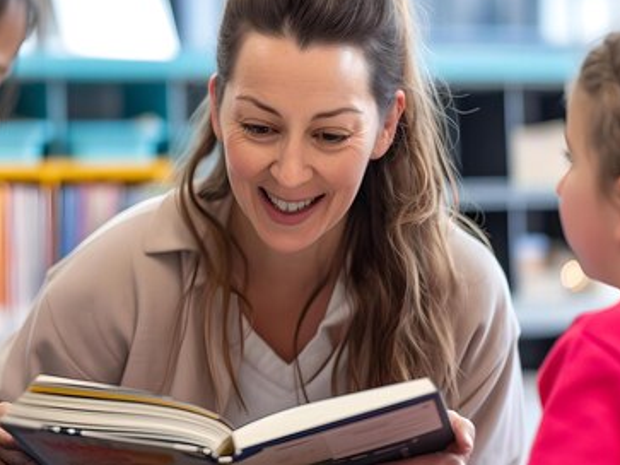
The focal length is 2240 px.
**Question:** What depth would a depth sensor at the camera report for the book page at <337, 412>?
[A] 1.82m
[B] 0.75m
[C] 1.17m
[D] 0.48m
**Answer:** A

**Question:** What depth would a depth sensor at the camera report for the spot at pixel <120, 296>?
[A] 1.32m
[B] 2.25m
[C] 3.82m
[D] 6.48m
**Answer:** B

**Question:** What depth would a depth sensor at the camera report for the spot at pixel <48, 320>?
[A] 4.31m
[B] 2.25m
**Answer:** B

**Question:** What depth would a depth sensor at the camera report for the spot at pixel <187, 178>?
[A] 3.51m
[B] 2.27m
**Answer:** B

